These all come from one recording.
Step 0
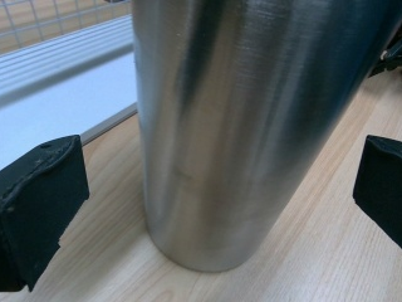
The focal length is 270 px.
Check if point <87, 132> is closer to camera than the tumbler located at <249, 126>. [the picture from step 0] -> Nope
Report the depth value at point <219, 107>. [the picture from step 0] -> 8.8 cm
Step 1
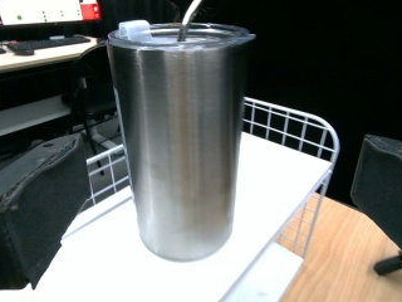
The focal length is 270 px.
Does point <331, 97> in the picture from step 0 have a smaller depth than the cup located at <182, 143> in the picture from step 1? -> Yep
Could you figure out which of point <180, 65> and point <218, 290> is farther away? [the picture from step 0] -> Point <218, 290>
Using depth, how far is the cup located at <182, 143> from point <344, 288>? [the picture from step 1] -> 40.0 cm
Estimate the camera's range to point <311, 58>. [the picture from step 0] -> 7.6 cm
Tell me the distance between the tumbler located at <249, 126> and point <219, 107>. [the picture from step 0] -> 1.2 cm
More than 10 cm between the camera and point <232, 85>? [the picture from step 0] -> Nope
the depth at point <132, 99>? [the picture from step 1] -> 15.3 cm
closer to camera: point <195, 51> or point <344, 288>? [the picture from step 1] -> Point <195, 51>
